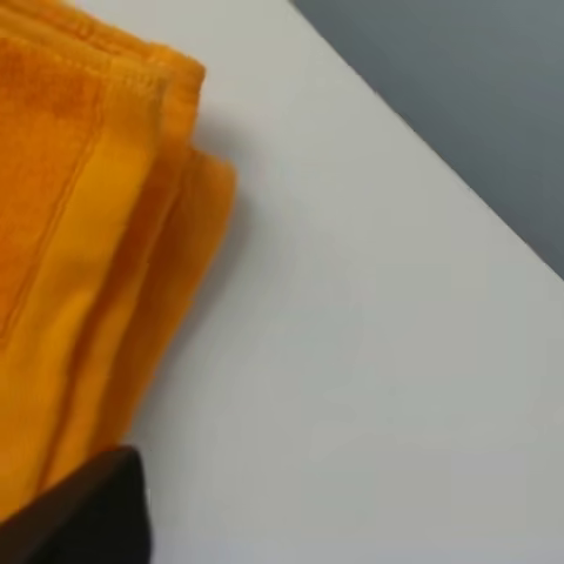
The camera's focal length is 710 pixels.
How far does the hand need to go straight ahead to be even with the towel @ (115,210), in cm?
8.5 cm
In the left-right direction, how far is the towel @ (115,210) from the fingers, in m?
Left: 0.069 m
